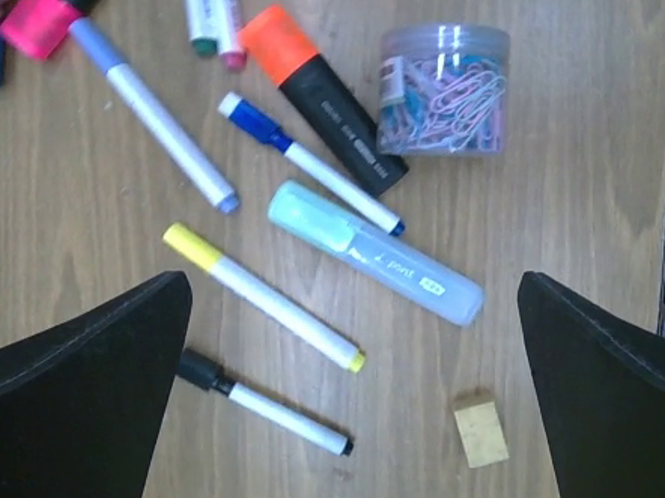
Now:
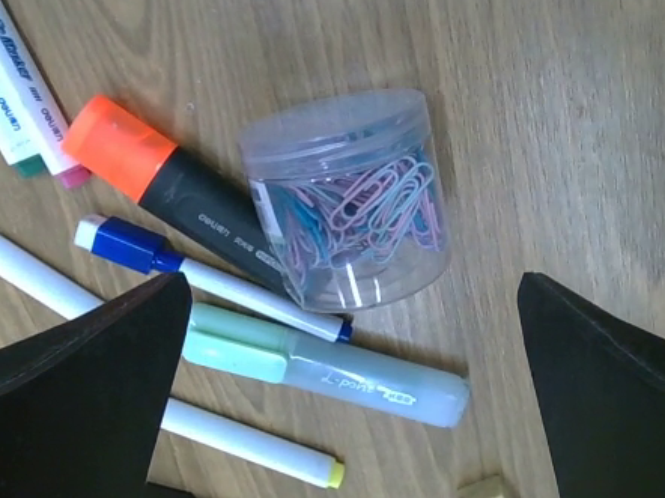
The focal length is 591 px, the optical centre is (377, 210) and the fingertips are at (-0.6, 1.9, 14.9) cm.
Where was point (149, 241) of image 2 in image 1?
[272, 122]
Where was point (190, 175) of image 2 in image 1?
[324, 71]
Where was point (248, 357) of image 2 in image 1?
[321, 224]
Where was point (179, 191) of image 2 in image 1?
[315, 80]
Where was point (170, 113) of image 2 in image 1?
[317, 34]
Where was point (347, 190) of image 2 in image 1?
[447, 86]
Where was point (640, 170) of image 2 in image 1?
[634, 145]
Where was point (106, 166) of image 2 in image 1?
[265, 53]
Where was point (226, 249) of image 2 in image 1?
[334, 133]
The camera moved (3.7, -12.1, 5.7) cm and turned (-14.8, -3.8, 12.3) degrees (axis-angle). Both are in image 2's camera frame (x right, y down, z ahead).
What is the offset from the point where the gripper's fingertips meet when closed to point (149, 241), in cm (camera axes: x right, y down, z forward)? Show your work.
Same point in image 1: (272, 122)
Lens distortion: small
With the camera's turn undone = (272, 122) rotated by (14.8, 3.8, -12.3) degrees = (272, -18)
Parallax in y = -18 − 241 = -259 px
Pixels from centre = -18 − 210 = -228 px
Depth = (focal length × move down − pixels from centre × move ahead) / parallax = (591 × (-12.1) − (-228) × 5.7) / (-259) = (-7151.1 − (-1299.6)) / (-259) = -5851.5 / (-259) = 22.6 cm
Right of the camera = (x − centre x) × depth / focal length = (149 − 377) × 22.6 / 591 = -8.7 cm
Down from the camera = (y − centre y) × depth / focal length = (241 − 210) × 22.6 / 591 = 1.2 cm
From the fingertips = (right, down, depth) − fingertips = (-8.7, 1.2, 22.6) − (-0.6, 1.9, 14.9) = (-8.1, -0.7, 7.7) cm
Between the fingers? no
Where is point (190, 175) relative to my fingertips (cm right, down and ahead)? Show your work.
Same point in image 1: (324, 71)
Lens distortion: small
With the camera's turn undone = (324, 71) rotated by (14.8, 3.8, -12.3) degrees = (312, -90)
Parallax in y = -90 − 175 = -265 px
Pixels from centre = -90 − 210 = -300 px
Depth = (focal length × move down − pixels from centre × move ahead) / parallax = (591 × (-12.1) − (-300) × 5.7) / (-265) = (-7151.1 − (-1710)) / (-265) = -5441.1 / (-265) = 20.5 cm
Right of the camera = (x − centre x) × depth / focal length = (190 − 377) × 20.5 / 591 = -6.5 cm
Down from the camera = (y − centre y) × depth / focal length = (175 − 210) × 20.5 / 591 = -1.2 cm
From the fingertips = (right, down, depth) − fingertips = (-6.5, -1.2, 20.5) − (-0.6, 1.9, 14.9) = (-5.9, -3.1, 5.6) cm
Between the fingers? no
